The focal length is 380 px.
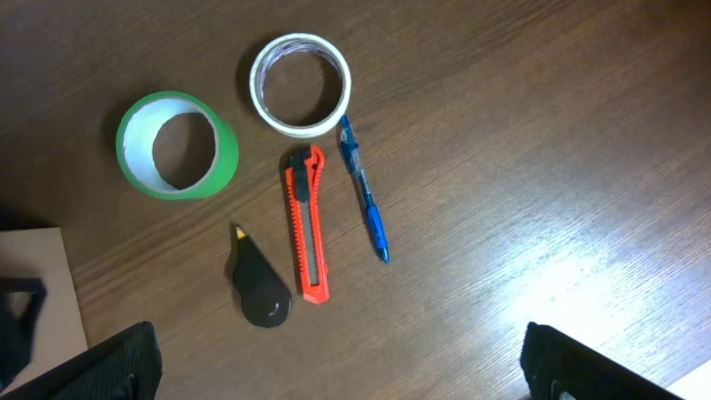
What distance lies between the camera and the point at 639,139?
0.39 metres

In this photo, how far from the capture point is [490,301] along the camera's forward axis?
378 mm

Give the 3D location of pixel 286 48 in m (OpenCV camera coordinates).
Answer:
(-0.064, -0.140, 0.352)

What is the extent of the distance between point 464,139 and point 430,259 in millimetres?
121

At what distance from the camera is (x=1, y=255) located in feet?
0.94

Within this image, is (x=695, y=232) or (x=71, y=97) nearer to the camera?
(x=71, y=97)

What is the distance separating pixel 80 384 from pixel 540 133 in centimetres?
40.2

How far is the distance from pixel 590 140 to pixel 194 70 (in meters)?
0.39

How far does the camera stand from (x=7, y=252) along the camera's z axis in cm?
29.2

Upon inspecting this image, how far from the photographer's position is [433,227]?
0.37 m

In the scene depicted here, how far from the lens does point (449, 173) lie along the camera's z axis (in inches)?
14.74

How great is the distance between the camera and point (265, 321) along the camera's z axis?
1.136ft

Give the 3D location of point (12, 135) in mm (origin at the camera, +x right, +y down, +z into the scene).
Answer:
(-326, -61, 350)

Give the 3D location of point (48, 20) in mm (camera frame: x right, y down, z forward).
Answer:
(-292, -170, 352)

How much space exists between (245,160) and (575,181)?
32.4 centimetres

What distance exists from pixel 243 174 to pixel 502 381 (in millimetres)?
325

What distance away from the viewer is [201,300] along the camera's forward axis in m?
0.36

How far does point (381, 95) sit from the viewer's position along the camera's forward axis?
0.37m

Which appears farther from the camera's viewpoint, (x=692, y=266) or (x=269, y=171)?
(x=692, y=266)

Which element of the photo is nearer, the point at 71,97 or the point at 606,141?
the point at 71,97

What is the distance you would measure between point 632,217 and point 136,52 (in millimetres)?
511
